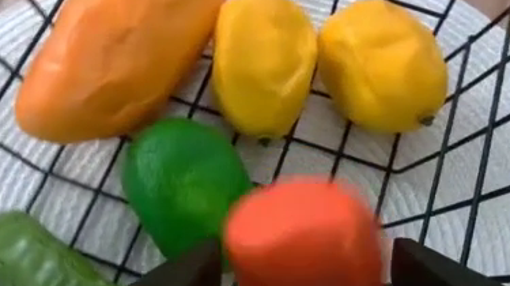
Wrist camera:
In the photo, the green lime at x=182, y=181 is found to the left of the gripper.
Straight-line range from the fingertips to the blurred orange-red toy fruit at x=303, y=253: 1.5 centimeters.
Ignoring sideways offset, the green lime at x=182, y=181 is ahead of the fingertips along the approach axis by 6.0 centimeters.
